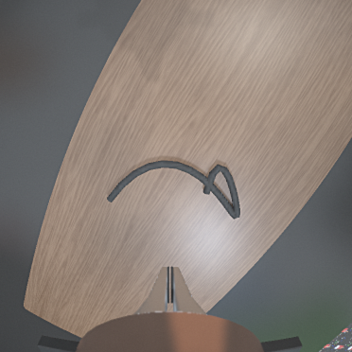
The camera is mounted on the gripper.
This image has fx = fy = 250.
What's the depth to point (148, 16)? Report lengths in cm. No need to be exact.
19 cm.
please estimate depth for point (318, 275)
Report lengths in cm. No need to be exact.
28 cm.
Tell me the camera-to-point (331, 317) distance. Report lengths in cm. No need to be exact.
31 cm.
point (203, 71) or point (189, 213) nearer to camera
Point (203, 71).
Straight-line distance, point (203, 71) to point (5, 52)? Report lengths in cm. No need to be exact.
20 cm.
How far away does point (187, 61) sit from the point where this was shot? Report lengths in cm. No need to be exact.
20 cm.
